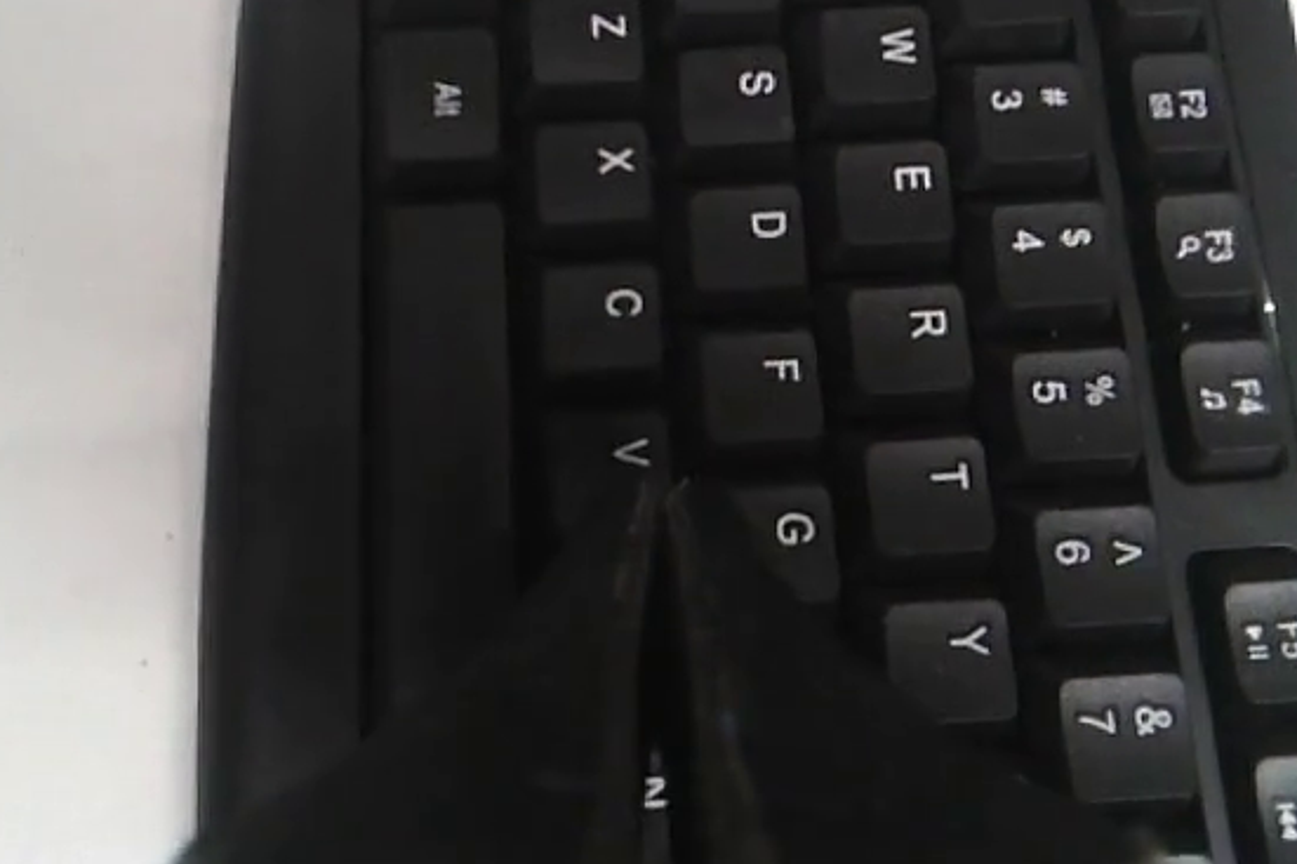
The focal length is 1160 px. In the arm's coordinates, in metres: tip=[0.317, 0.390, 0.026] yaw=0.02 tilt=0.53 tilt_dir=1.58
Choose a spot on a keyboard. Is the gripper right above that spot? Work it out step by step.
Keyboard: at (829, 151)
Going straight down, the gripper lands at: (652, 613)
Offset right in the picture ≈ 0.022 m
Offset up in the picture ≈ 0.059 m
Picture right, in the arm's axes = (cos(yaw), sin(yaw)) = (cos(0.02), sin(0.02)) = (1.000, 0.020)
Picture up, in the arm's axes = (-sin(yaw), cos(yaw)) = (-0.020, 1.000)
Move = offset right * picture right + offset up * picture up = 0.022 * (1.000, 0.020) + 0.059 * (-0.020, 1.000) = (0.021, 0.059) m
Goal = tip + move = (0.317, 0.390) + (0.021, 0.059) = (0.338, 0.449) m
Distance to move = sqrt(0.021^2 + 0.059^2) = 0.063 m
Lined up (within 0.02 m)? 0.063 >= 0.02, so no
